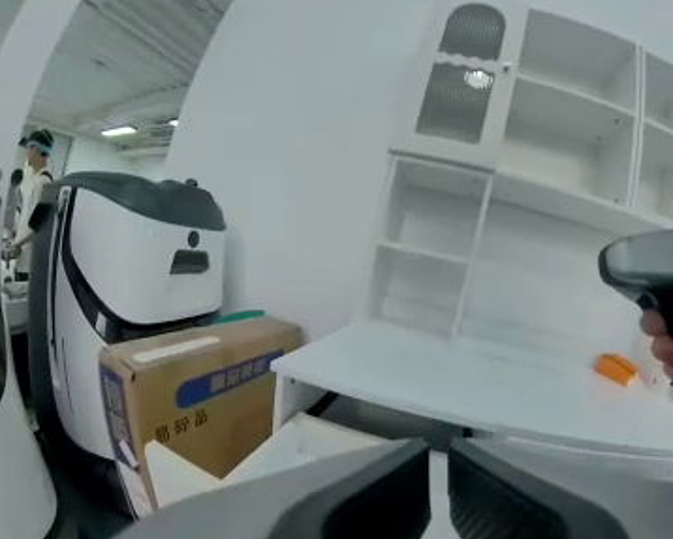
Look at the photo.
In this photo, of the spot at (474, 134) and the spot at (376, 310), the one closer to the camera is the spot at (474, 134).
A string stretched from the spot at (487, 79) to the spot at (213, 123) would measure 1.224 meters.
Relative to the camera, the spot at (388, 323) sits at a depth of 0.870 meters.
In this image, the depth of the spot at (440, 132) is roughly 0.699 meters.
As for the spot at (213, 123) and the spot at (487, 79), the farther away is the spot at (213, 123).
